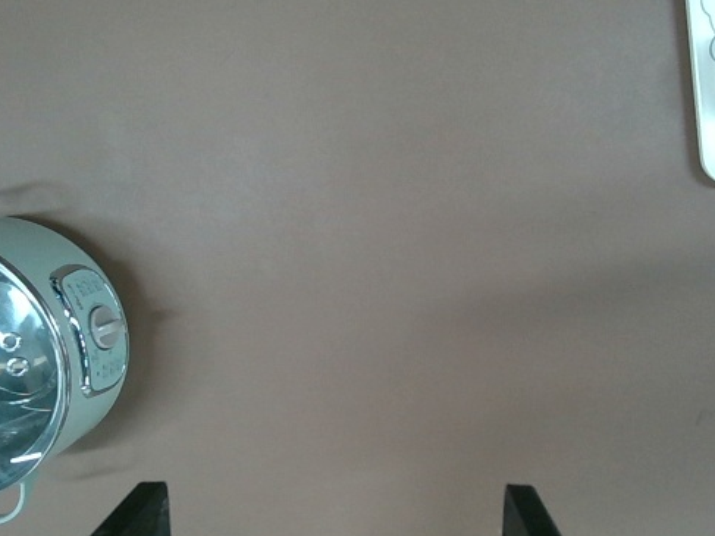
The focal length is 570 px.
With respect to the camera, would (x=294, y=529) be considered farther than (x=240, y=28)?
Yes

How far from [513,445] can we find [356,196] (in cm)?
32.0

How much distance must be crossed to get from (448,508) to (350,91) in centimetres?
46.1

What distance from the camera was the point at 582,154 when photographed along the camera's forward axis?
0.573 metres

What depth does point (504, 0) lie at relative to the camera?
21.98 inches

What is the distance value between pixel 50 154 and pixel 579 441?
636mm

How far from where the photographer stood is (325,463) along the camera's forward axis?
0.622m

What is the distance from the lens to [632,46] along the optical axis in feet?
1.833

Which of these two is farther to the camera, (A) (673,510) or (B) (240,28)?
(A) (673,510)

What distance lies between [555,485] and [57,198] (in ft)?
2.024

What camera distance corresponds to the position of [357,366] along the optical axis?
60.7cm

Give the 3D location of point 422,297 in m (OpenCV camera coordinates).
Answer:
(0.068, 0.031, 0.596)

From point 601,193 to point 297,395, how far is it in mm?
382

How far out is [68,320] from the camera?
0.490m

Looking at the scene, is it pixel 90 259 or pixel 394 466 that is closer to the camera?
pixel 90 259

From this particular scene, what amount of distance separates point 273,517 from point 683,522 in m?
0.465

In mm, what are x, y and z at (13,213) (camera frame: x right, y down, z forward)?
(-357, -56, 601)

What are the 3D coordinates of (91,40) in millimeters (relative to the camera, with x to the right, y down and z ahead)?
(-262, -224, 577)

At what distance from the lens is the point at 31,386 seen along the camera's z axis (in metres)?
0.563

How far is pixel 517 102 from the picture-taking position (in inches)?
22.40

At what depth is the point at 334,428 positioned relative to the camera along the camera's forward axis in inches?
24.28
